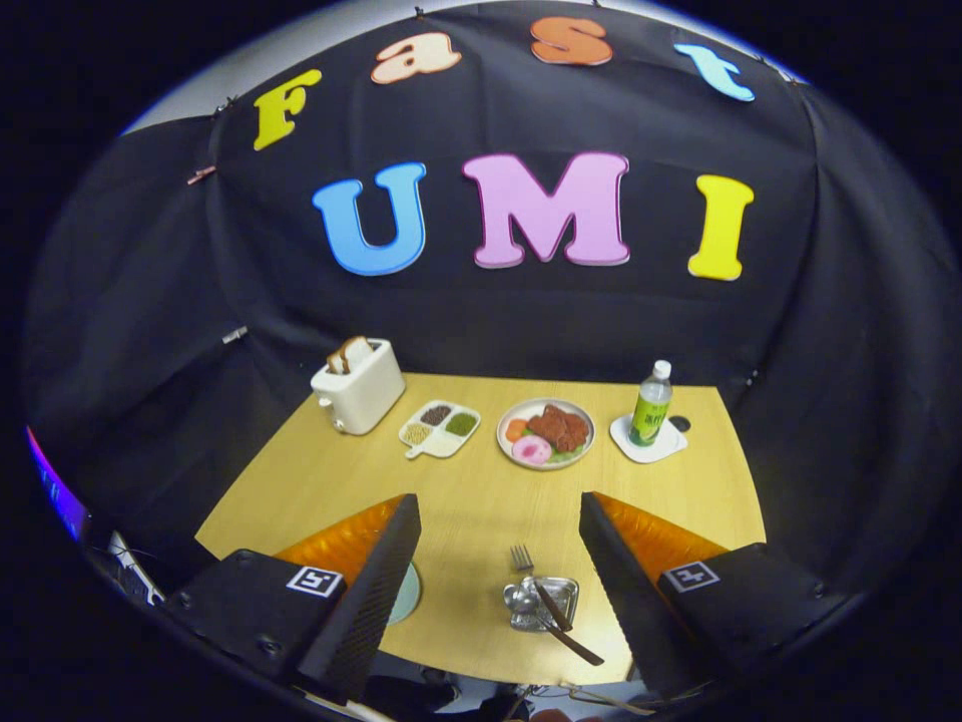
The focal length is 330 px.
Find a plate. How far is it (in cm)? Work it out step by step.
Location: (527, 409)
Edges: (496, 434), (595, 434)
Size in pixels = 595 - 496 = 99 px
Real size ~ 21.1 cm
Depth = focal length * real size / size in pixels = 330 * 21.1 / 99 = 70.3 cm
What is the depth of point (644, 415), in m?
0.548
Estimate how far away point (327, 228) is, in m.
0.707
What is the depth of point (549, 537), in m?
0.470
